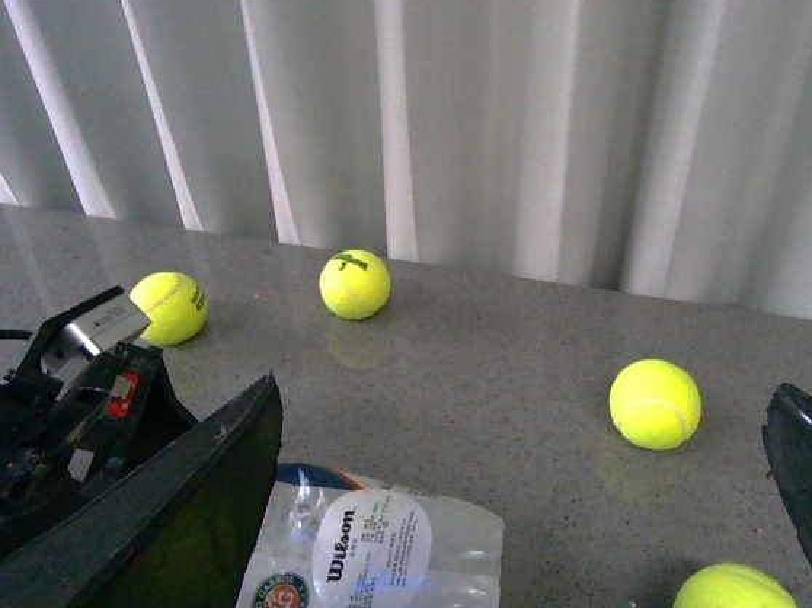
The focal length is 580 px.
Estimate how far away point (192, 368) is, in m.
0.523
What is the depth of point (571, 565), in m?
0.370
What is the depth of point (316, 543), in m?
0.288
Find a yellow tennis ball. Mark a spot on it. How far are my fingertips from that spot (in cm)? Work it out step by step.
Where the fingertips would meet: at (512, 396), depth ≈ 10.0 cm
Yellow tennis ball: at (172, 301), depth ≈ 52.4 cm
Forward = object depth − fingertip depth = 52.4 − 10.0 = 42.4 cm
Right of the fingertips ≈ -27.5 cm
Down from the fingertips ≈ 1.0 cm
Total distance = √(forward² + right² + down²) = √(42.4² + (-27.5)² + 1.0²) = 50.5 cm
